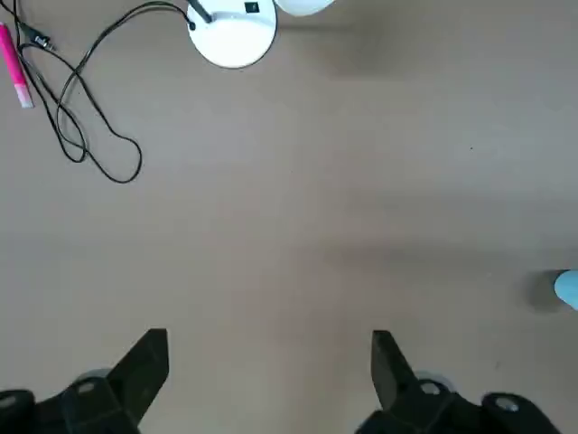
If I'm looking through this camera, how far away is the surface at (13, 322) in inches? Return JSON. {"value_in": 25.4}
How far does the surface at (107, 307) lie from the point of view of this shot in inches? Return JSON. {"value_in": 25.0}
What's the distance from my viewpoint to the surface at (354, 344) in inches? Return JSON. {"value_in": 25.1}
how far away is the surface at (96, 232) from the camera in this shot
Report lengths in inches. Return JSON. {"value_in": 24.2}
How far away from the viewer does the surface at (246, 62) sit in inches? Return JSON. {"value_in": 21.9}
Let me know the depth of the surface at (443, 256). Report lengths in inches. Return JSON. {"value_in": 23.9}
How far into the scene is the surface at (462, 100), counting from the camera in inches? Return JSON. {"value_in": 22.2}
